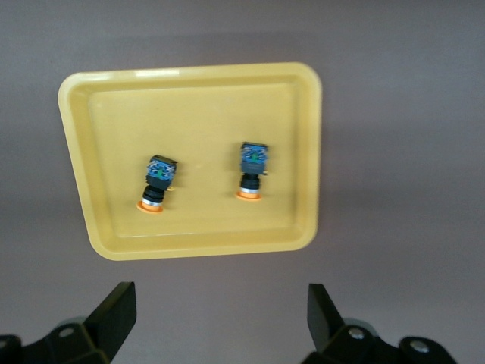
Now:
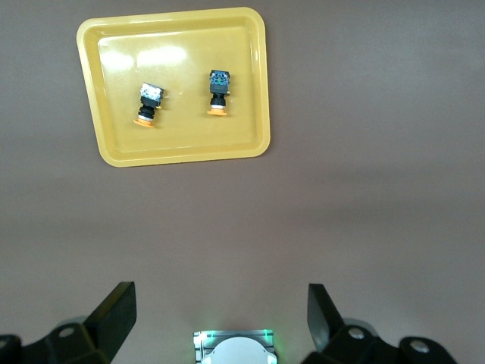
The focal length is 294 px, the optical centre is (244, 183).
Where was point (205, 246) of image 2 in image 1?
[223, 347]
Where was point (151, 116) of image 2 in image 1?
[160, 200]
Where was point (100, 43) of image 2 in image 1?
[92, 102]
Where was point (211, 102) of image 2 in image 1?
[242, 184]
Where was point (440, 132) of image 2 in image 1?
out of view
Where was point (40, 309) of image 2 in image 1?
out of view
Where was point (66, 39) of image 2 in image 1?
[44, 93]
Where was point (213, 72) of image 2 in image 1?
[246, 145]
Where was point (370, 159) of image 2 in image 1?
[437, 250]
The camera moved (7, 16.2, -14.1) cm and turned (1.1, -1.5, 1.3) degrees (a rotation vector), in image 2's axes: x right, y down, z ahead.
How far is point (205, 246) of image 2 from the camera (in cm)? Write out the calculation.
In image 1: (223, 347)
Lens distortion: small
Corrected for the turn = (223, 347) rotated by (-1.1, 1.5, -1.3) degrees = (234, 355)
Parallax in y = 355 - 246 = 109 px
Pixels from centre = 355 - 183 = 172 px
Depth = (focal length × move down - pixels from centre × move ahead) / parallax = (294 × 16.2 - 172 × (-14.1)) / 109 = (4762.8 - (-2425.2)) / 109 = 7188 / 109 = 65.9 cm
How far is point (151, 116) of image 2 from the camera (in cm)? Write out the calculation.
In image 1: (160, 200)
Lens distortion: small
Corrected for the turn = (160, 200) rotated by (-1.1, 1.5, -1.3) degrees = (169, 207)
Parallax in y = 207 - 116 = 91 px
Pixels from centre = 207 - 183 = 24 px
Depth = (focal length × move down - pixels from centre × move ahead) / parallax = (294 × 16.2 - 24 × (-14.1)) / 91 = (4762.8 - (-338.4)) / 91 = 5101.2 / 91 = 56.1 cm
